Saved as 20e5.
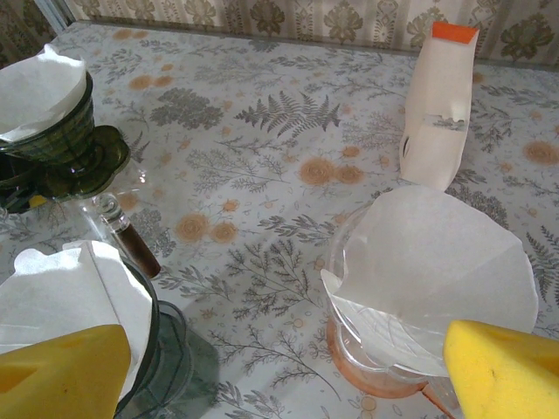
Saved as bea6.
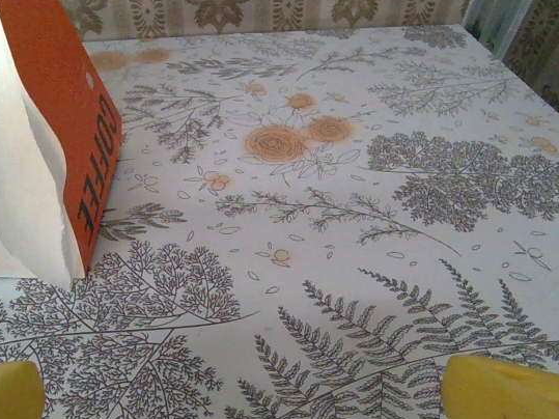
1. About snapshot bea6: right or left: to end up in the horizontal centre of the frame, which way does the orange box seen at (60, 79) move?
right
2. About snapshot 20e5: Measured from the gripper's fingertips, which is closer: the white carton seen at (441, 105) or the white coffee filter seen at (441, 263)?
the white coffee filter
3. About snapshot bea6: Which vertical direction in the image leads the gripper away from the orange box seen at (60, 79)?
down
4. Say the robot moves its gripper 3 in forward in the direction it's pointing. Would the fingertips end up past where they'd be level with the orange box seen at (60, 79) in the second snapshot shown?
no
